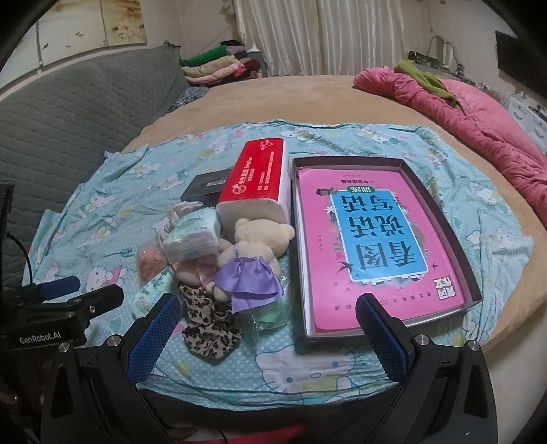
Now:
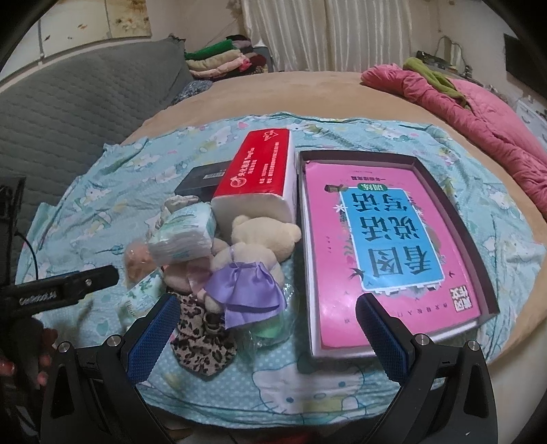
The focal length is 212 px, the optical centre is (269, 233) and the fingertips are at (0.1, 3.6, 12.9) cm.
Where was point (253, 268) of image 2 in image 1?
[254, 261]
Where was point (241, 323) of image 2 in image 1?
[245, 308]
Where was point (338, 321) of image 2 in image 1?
[329, 308]
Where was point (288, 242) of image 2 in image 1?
[283, 240]
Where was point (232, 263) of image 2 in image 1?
[237, 258]
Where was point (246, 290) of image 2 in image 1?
[249, 280]
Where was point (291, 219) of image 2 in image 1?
[285, 220]
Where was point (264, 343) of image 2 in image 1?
[265, 327]
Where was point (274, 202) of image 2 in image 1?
[270, 206]
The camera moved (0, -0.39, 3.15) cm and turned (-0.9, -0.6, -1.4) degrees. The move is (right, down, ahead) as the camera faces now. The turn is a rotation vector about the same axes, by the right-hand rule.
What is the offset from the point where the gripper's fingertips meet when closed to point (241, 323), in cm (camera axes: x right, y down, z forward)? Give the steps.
Same point in image 1: (245, 308)
Lens distortion: too large to triangulate
Depth ≈ 14.1 cm
Right of the camera ≈ -2.0 cm
Down from the camera ≈ 6.4 cm
From the fingertips = (right, down, depth) - fingertips = (-2.0, 6.4, 14.1) - (0.1, 3.6, 12.9) = (-2.1, 2.8, 1.2) cm
Between the fingers? no
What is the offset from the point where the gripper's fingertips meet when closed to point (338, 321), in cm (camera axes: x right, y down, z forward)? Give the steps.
Same point in image 1: (329, 308)
Lens distortion: too large to triangulate
Depth ≈ 17.4 cm
Right of the camera ≈ 6.3 cm
Down from the camera ≈ 8.0 cm
From the fingertips = (right, down, depth) - fingertips = (6.3, 8.0, 17.4) - (0.1, 3.6, 12.9) = (6.2, 4.4, 4.5) cm
Between the fingers? no
